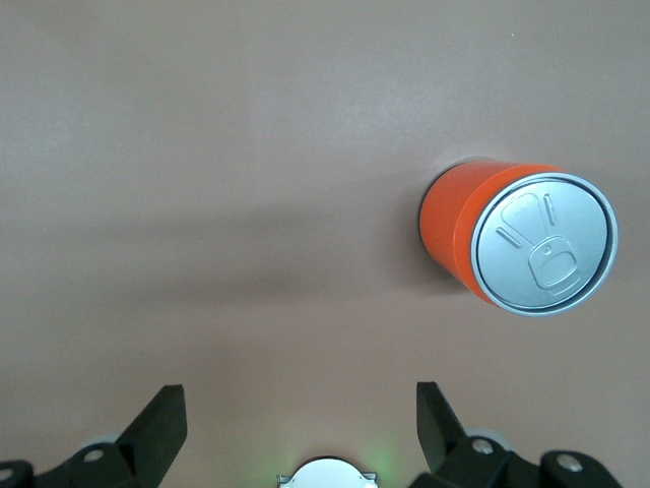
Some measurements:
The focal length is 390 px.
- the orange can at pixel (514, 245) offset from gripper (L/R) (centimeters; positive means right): 22.1
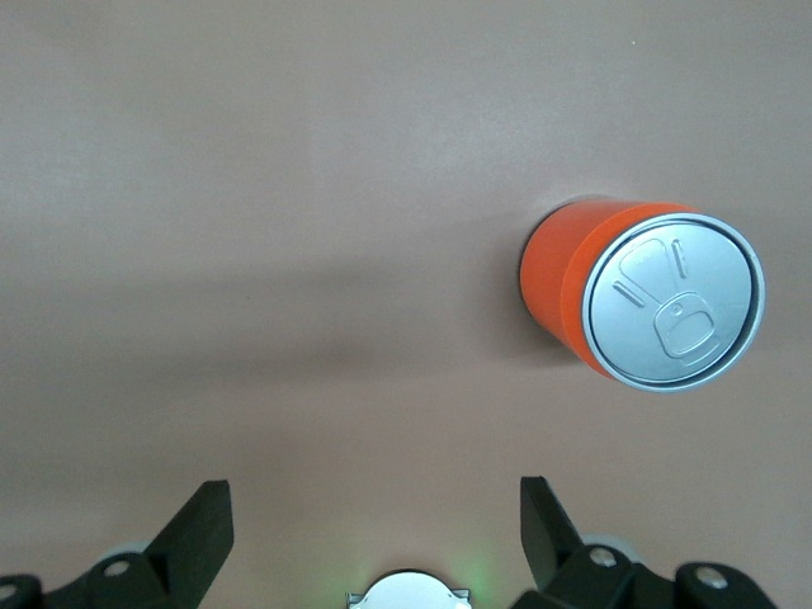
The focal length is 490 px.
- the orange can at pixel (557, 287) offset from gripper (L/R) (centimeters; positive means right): 16.2
